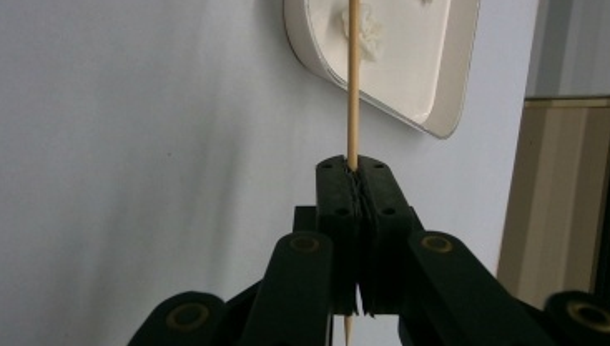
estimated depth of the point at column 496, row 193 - 36.6 centimeters
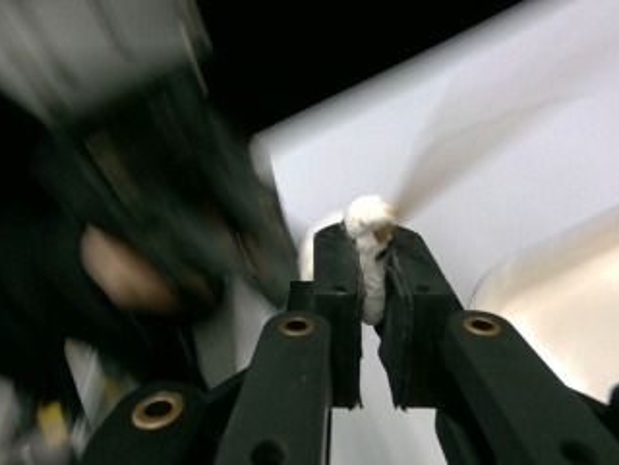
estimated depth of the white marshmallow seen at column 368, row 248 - 10.3 centimeters
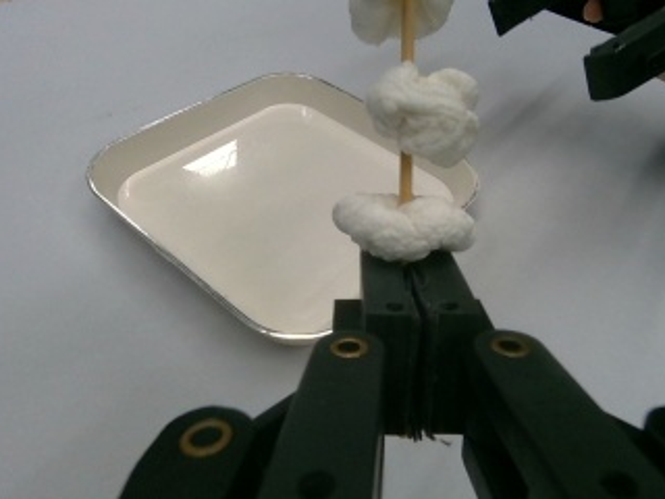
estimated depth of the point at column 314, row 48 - 35.2 centimeters
